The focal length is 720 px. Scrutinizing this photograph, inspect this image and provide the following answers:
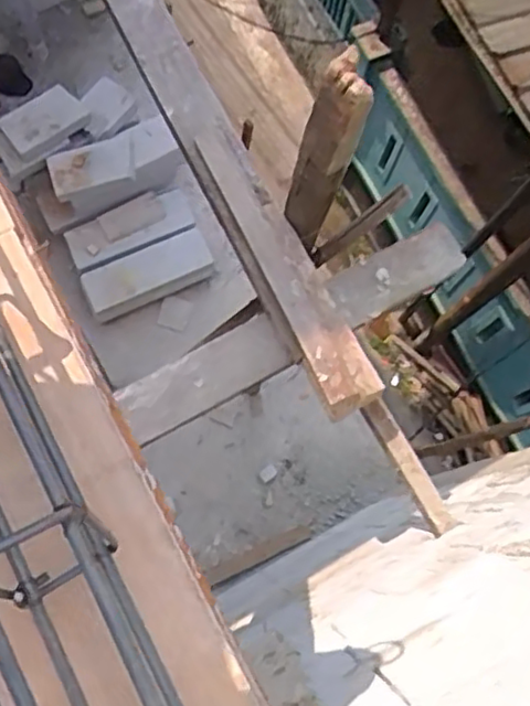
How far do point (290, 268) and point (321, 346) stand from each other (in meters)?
0.18

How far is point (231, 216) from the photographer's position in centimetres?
140.3

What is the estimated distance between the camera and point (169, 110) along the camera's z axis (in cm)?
151.5

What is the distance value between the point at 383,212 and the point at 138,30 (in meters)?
0.67

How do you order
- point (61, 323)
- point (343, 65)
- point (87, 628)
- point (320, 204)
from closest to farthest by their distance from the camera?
point (87, 628), point (61, 323), point (343, 65), point (320, 204)

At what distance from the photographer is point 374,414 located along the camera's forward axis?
148.7 cm

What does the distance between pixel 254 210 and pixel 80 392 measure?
3.048 ft

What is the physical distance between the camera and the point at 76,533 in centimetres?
35.7

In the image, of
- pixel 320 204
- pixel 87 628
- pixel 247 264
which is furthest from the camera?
pixel 247 264

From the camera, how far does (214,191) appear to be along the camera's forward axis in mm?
1433

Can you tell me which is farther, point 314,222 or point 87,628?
point 314,222

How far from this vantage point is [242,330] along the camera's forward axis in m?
1.43

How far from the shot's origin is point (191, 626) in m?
0.49

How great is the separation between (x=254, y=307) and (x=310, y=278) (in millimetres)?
178

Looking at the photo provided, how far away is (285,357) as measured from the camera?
1400mm

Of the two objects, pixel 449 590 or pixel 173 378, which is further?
pixel 173 378

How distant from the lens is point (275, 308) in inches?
53.67

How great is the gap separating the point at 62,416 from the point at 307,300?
0.87 meters

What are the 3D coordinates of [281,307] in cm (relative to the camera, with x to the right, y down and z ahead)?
(3.0, -8.6, 133.1)

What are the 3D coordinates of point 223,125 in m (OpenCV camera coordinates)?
(-0.083, -0.458, 1.422)

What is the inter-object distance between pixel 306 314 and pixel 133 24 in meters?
0.77

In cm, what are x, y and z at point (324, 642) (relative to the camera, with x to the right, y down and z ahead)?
(9.1, 44.8, 112.7)

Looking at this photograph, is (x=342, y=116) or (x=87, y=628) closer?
(x=87, y=628)
